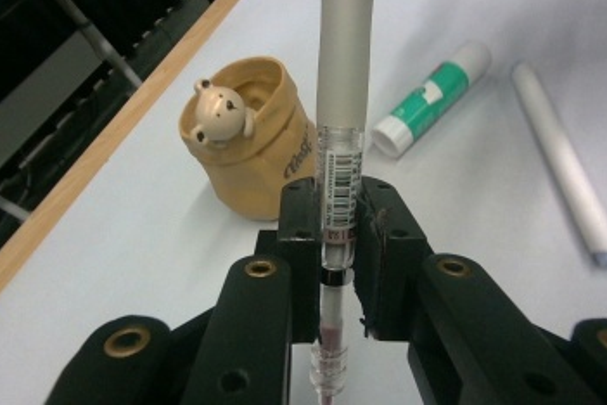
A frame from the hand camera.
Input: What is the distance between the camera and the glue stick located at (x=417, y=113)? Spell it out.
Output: Twenty-four centimetres.
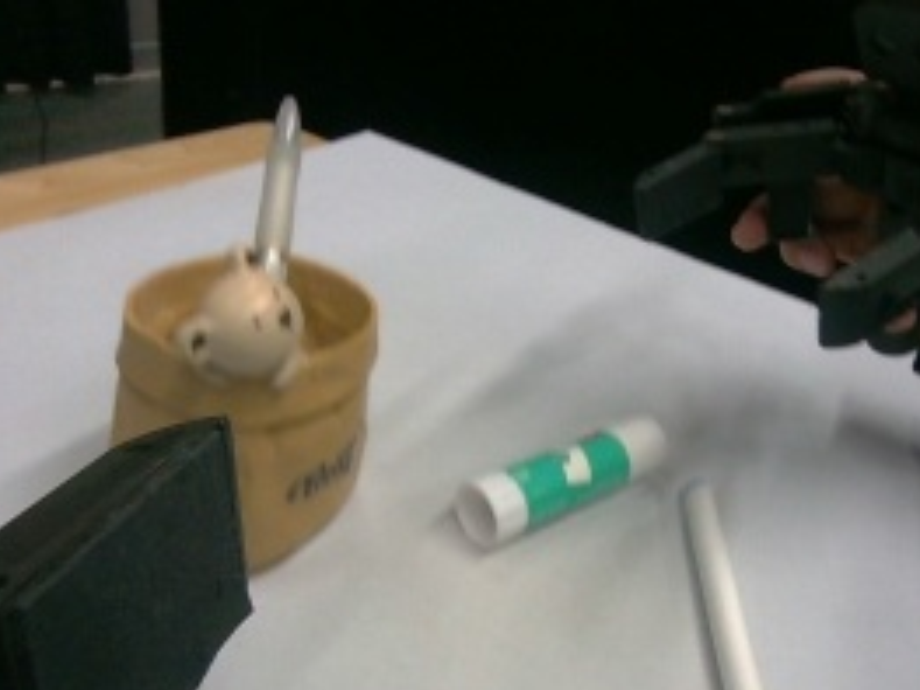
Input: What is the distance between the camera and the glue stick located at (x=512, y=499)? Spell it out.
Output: Twenty-seven centimetres.
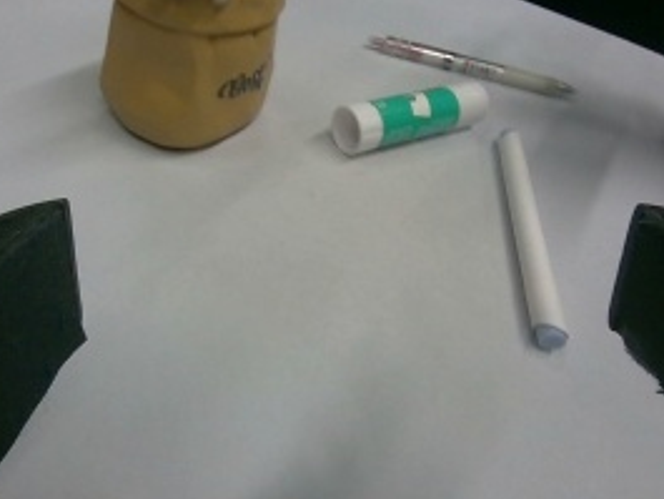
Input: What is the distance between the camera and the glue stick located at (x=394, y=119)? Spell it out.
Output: Twenty-eight centimetres.
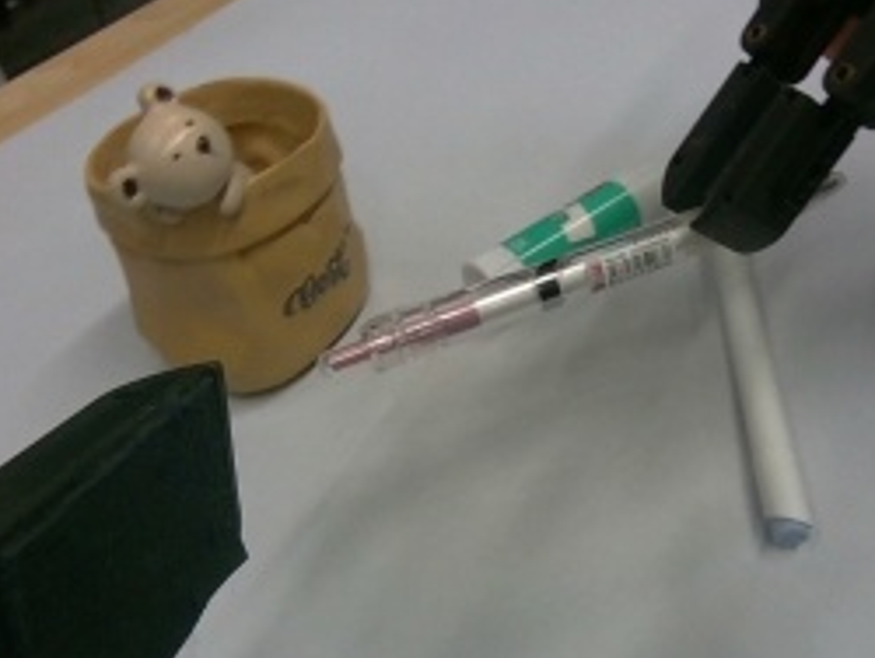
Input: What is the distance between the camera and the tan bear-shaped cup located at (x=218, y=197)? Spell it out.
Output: Twenty-one centimetres.
